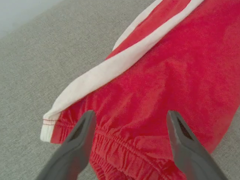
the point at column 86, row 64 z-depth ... 0.233 m
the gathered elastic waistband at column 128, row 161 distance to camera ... 0.146 m
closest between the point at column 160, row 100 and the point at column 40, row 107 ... the point at column 160, row 100
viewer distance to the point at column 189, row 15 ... 0.188 m
